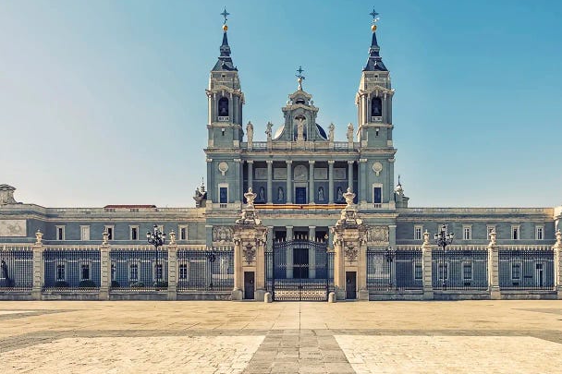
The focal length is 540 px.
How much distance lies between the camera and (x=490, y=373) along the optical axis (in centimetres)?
996

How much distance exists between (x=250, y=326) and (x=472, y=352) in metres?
7.94

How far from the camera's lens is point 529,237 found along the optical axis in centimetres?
6143

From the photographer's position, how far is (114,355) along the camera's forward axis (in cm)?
1232

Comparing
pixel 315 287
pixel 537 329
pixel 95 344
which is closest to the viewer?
pixel 95 344

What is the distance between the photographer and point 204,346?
13.4 m

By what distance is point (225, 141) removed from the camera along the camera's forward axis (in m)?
65.6

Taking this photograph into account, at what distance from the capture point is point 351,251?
30099 millimetres

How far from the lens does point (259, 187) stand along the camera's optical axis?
69223 mm

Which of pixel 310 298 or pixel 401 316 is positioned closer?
pixel 401 316

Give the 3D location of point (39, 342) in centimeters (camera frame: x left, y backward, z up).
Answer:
(649, -1457, -418)

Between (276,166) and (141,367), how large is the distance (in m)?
59.4

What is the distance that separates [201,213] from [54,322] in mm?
44323

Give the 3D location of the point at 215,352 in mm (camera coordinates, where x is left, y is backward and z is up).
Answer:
(1523, -12530, -3873)

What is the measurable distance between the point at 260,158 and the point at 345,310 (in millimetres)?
43724

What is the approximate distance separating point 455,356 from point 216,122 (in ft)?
185

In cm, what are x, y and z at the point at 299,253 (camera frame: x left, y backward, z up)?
(-205, -6044, -753)

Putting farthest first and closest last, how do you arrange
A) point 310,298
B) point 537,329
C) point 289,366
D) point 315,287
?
point 315,287 > point 310,298 > point 537,329 > point 289,366

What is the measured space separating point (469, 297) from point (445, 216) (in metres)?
31.4

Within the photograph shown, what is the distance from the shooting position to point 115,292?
3348cm

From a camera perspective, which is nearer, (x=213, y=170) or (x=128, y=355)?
(x=128, y=355)

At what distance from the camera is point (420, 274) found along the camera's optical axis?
58.1m
